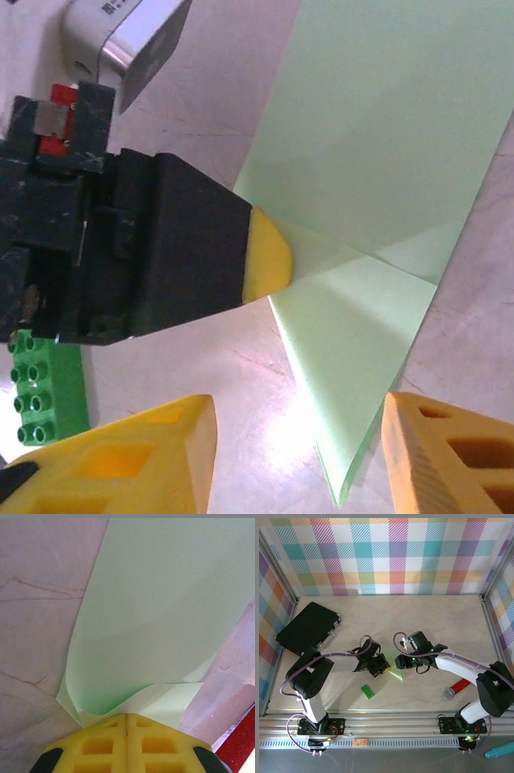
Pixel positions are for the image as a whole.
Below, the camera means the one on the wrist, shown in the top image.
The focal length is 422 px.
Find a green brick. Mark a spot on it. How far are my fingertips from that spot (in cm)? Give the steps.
Where the fingertips would meet: pixel (298, 416), depth ≈ 9.3 cm
Green brick: pixel (45, 385), depth ≈ 22.1 cm
Ahead = object depth − fingertip depth = 22.1 − 9.3 = 12.8 cm
Right of the fingertips ≈ -13.2 cm
Down from the fingertips ≈ 3.3 cm
Total distance = √(ahead² + right² + down²) = √(12.8² + (-13.2)² + 3.3²) = 18.7 cm
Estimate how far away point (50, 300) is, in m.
0.123
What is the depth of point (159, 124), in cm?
21.4
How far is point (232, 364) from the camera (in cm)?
19.4
